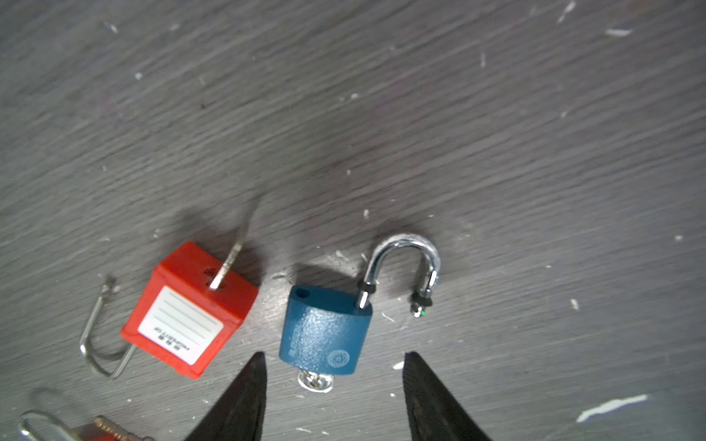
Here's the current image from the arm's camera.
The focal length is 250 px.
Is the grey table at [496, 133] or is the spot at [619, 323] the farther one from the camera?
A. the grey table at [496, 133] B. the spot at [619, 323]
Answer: B. the spot at [619, 323]
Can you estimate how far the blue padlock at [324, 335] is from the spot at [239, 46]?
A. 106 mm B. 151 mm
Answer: A. 106 mm
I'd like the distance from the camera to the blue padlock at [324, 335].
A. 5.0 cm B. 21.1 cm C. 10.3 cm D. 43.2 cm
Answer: C. 10.3 cm
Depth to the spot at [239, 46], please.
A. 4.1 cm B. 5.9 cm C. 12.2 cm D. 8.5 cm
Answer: D. 8.5 cm
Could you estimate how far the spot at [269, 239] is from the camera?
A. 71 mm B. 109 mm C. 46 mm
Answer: B. 109 mm
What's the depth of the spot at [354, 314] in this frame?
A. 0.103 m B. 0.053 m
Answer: A. 0.103 m
